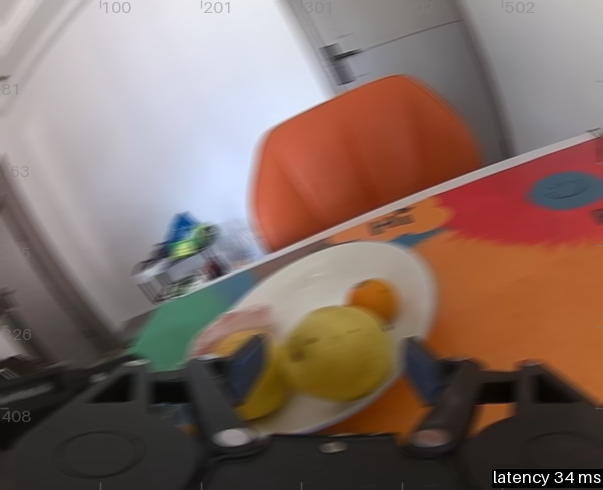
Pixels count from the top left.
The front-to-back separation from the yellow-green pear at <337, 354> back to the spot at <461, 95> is one hundred thirty-seven centimetres.
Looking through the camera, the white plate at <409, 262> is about twenty-five centimetres away.
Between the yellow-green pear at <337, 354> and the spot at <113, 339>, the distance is two hundred ninety centimetres.
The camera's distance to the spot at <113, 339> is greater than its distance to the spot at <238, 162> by fifty-seven centimetres.
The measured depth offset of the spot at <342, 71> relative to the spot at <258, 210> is eighty-eight centimetres.
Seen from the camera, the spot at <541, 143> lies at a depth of one hundred twenty centimetres.
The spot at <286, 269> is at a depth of thirty-four centimetres.
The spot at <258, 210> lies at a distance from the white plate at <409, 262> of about forty-nine centimetres.
